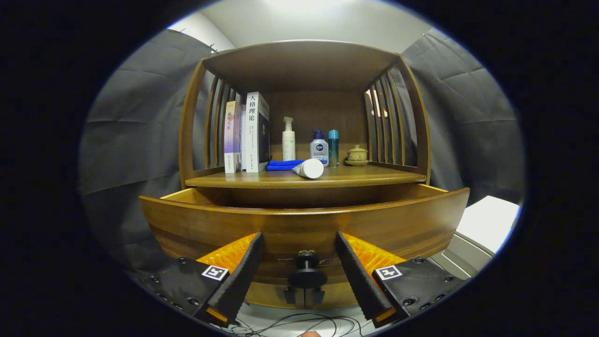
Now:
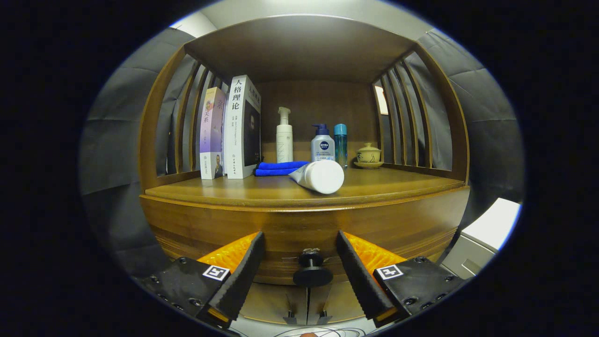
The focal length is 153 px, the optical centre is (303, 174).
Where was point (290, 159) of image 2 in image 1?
[293, 158]
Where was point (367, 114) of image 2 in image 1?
[358, 119]
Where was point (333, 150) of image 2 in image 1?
[327, 151]
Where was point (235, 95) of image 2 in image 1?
[251, 109]
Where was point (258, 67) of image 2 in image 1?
[267, 81]
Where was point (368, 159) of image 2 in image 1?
[355, 158]
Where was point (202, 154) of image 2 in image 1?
[226, 154]
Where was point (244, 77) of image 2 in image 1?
[257, 94]
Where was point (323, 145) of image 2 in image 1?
[318, 147]
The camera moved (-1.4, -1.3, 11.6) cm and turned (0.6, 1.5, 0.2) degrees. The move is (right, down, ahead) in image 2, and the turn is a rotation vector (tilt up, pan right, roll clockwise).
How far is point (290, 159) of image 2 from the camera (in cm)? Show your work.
Match in image 1: (293, 158)
Lens distortion: small
Without the rotation = (293, 158) rotated by (-0.6, -1.5, -0.2) degrees = (289, 160)
Parallax in x = 289 - 290 = -1 px, too small to triangulate
Depth ≈ 39.5 cm
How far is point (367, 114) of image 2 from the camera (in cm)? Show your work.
Match in image 1: (358, 119)
Lens distortion: too large to triangulate
Depth ≈ 48.7 cm
